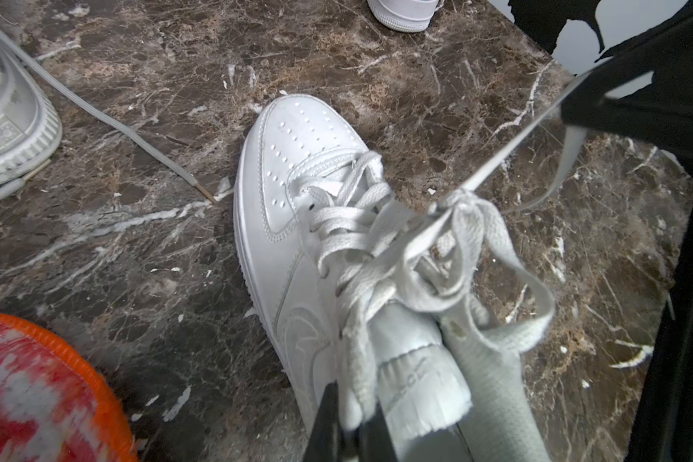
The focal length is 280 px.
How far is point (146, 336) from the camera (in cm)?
16.1
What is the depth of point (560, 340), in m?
0.22
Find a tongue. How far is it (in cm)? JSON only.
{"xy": [423, 388], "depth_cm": 9.5}
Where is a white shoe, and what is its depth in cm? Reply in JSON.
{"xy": [406, 16], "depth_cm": 30.2}
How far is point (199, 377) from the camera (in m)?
0.16
